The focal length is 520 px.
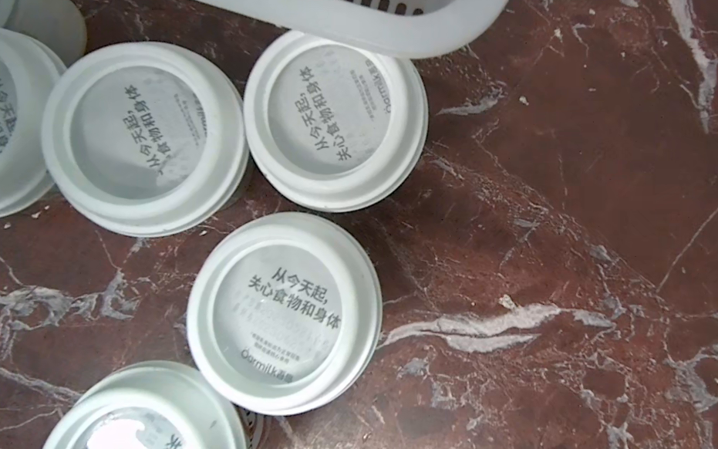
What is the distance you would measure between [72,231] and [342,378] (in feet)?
0.601

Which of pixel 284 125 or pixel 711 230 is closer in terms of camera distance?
pixel 284 125

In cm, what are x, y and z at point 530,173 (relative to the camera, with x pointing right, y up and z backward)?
(9.3, 2.6, -26.4)

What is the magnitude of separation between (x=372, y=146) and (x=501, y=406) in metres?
0.143

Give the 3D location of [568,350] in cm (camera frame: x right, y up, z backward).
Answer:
(10.9, -6.1, -25.5)

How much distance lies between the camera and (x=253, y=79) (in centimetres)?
20.7

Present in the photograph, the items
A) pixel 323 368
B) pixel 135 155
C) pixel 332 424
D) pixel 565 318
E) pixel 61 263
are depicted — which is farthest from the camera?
pixel 61 263

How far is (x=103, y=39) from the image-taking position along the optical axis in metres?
0.315

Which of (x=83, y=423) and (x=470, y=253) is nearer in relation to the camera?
(x=83, y=423)

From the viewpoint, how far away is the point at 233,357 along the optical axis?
21.4cm

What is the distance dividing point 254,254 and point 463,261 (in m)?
0.109

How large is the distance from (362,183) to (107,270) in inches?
6.71

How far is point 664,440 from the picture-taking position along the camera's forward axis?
24.3 cm

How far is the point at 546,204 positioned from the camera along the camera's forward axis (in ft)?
0.858

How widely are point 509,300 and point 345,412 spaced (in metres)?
0.099

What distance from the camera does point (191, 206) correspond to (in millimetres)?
219

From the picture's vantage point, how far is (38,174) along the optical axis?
23.6cm

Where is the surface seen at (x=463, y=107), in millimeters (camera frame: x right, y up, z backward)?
(58, 59, -273)

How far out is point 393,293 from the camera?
27.6 centimetres

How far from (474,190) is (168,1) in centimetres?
19.4

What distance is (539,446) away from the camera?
0.256 m

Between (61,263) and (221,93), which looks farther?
(61,263)

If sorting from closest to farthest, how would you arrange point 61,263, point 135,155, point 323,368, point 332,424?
point 323,368 → point 135,155 → point 332,424 → point 61,263
